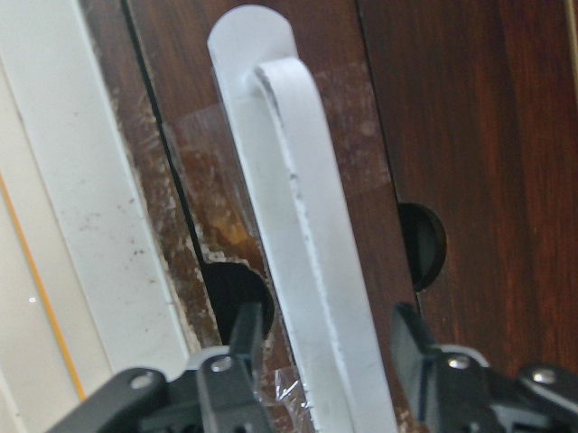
The actual distance between the spot at pixel column 352, row 375 and the spot at pixel column 22, row 254 is close to 11.5 cm.
The 3D distance between the spot at pixel column 33, row 135 and the spot at pixel column 440, row 233 comes to 15.4 cm.
The real-world distance between the spot at pixel column 454, row 211 and the spot at pixel column 338, row 199 is approximately 7.7 cm.
